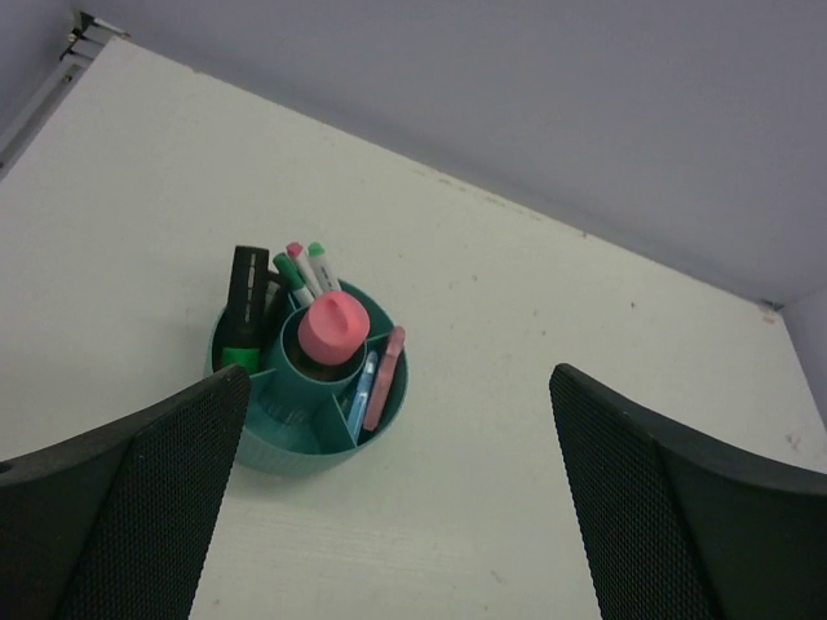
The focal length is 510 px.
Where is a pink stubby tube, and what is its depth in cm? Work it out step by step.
Position in the image: (334, 328)
Endpoints: (310, 357), (356, 300)
Apparent size = √((356 − 310)² + (357 − 300)²) = 73 px
Physical size ≈ 4.7 cm
Distance from the camera = focal length × physical size / apparent size = 510 × 4.7 / 73 = 32.8 cm
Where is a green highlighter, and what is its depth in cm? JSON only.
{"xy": [242, 313], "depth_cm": 35.3}
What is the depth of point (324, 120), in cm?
65.2
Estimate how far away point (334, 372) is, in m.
0.345
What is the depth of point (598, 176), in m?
0.714
